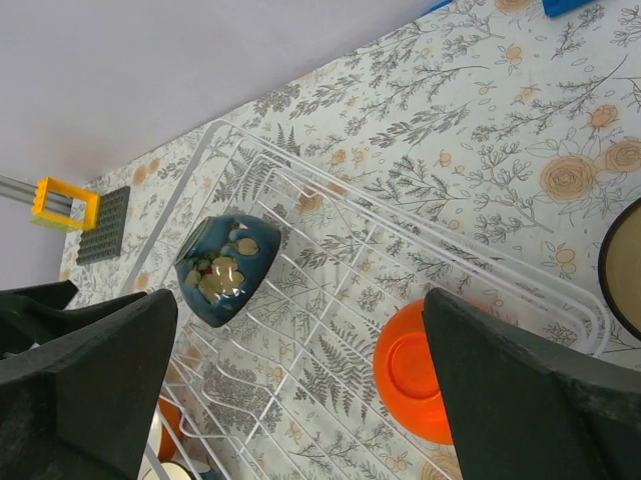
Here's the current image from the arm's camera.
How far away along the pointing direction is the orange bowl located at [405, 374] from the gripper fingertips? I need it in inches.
Around 1.8in forward.
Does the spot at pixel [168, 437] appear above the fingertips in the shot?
No.
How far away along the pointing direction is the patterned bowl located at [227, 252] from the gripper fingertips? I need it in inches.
Around 6.5in forward.
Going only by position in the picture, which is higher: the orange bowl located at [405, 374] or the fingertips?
The fingertips are higher in the picture.
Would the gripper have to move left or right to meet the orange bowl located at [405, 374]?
Easy: right.
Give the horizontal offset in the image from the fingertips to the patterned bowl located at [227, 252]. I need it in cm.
6.6cm left.
